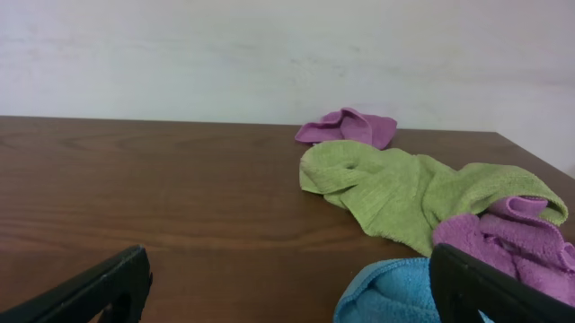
Should the robot shift its gripper right or left to close the space between the gripper and the blue cloth located at (386,296)? Right
In the photo, do the fingertips sit to the right or to the left of the green cloth located at (402,192)? Left
Image-space vertical direction needed to move the green cloth located at (402,192) onto the blue cloth located at (386,296): up or down? Down
Relative to where the blue cloth located at (386,296) is, is the green cloth located at (402,192) farther from the lens or closer to it? Farther
